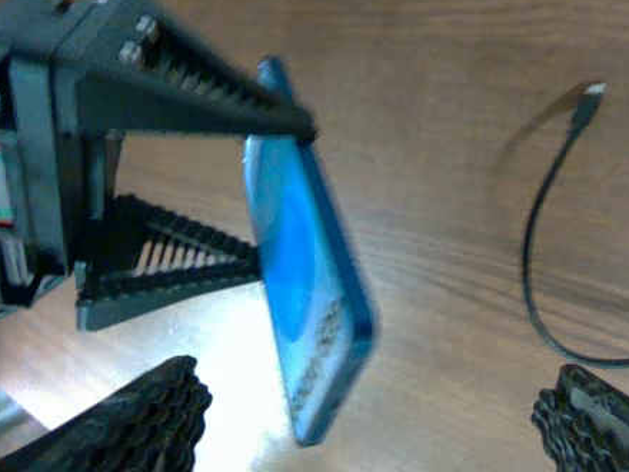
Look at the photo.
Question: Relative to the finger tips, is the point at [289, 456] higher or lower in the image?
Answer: lower

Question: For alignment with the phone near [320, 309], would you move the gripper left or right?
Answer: left

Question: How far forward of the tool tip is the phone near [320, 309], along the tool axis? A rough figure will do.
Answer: 4 centimetres

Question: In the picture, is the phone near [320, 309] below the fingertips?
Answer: no

